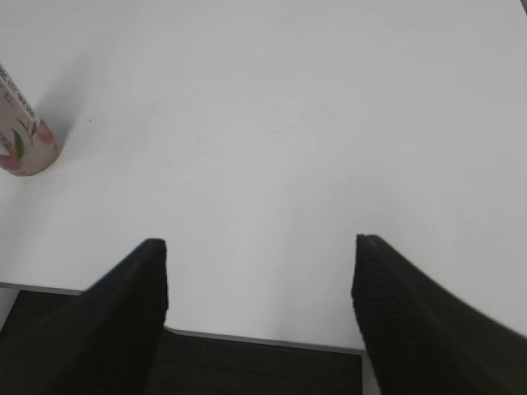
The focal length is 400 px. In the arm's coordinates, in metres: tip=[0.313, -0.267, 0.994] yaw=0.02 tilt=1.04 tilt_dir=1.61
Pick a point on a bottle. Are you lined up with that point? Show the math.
Bottle: at (28, 144)
Spot straight below the gripper: (266, 390)
Offset right in the image ≈ -0.231 m
Offset up in the image ≈ 0.220 m
Image right, in the arm's axes = (cos(yaw), sin(yaw)) = (cos(0.02), sin(0.02)) = (1.000, 0.020)
Image up, in the arm's axes = (-sin(yaw), cos(yaw)) = (-0.020, 1.000)
Move = offset right * image right + offset up * image up = -0.231 * (1.000, 0.020) + 0.220 * (-0.020, 1.000) = (-0.235, 0.215) m
New position = tip + move = (0.313, -0.267) + (-0.235, 0.215) = (0.078, -0.052) m
Distance to move = sqrt((-0.235)^2 + 0.215^2) = 0.319 m
Lined up (within 0.02 m)? 0.319 >= 0.02, so no
